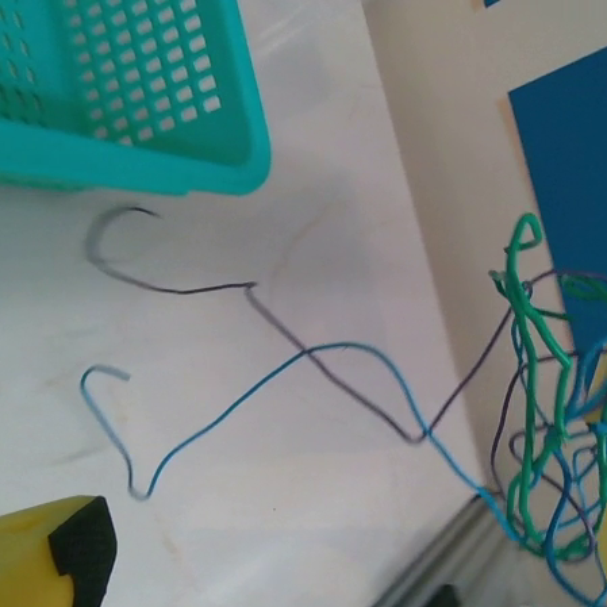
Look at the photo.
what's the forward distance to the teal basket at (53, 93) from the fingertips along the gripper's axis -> It's 23.2 centimeters.
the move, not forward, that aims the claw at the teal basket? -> Adjust 15.8 centimeters left and 6.1 centimeters up.
